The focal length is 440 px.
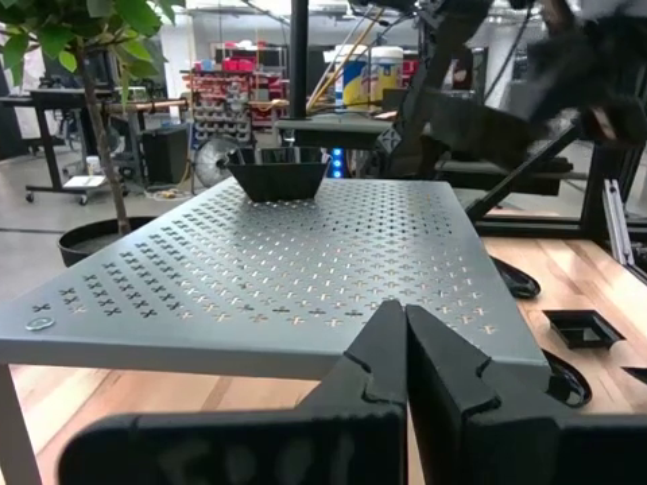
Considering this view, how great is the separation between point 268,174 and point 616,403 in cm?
36.0

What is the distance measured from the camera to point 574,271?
0.603 meters

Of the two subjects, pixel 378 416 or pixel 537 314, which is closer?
pixel 378 416

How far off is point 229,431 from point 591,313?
55.5 cm

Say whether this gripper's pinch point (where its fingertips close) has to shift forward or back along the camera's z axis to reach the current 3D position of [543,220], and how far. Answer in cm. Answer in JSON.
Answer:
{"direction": "forward", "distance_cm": 67.6}

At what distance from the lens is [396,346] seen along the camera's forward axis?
7.9 centimetres

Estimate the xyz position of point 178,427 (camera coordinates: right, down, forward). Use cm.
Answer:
(-1.2, 1.5, 3.7)

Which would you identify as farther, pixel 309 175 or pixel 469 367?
pixel 309 175

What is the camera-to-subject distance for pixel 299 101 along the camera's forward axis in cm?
105.6

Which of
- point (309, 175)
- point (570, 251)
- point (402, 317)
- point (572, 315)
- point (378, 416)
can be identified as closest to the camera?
point (378, 416)

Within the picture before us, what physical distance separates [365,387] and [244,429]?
3.2cm

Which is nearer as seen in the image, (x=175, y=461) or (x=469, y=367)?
(x=175, y=461)

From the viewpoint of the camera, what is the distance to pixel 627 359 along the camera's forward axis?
0.417 meters

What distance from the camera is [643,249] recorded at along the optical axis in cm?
74.4

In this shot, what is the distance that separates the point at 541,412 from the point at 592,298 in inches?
22.68

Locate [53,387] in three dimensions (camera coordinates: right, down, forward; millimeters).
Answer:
(-228, 123, 393)

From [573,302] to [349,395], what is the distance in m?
0.567

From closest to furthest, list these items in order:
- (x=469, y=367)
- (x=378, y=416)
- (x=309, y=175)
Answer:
(x=378, y=416) → (x=469, y=367) → (x=309, y=175)

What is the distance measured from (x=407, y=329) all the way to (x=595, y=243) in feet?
2.537

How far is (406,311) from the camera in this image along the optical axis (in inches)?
3.89

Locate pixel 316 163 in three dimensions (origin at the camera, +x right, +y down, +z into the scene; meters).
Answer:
(-0.005, -0.061, 0.341)

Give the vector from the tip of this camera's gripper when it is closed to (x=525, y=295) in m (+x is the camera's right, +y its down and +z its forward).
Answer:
(0.246, 0.051, 0.446)

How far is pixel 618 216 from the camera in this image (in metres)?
0.683

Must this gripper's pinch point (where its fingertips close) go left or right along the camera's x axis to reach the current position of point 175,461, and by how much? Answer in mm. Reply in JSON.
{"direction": "left", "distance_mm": 34}

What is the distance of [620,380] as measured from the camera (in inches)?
15.21

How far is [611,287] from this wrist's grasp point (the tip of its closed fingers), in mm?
580

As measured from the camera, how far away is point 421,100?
2.127 feet
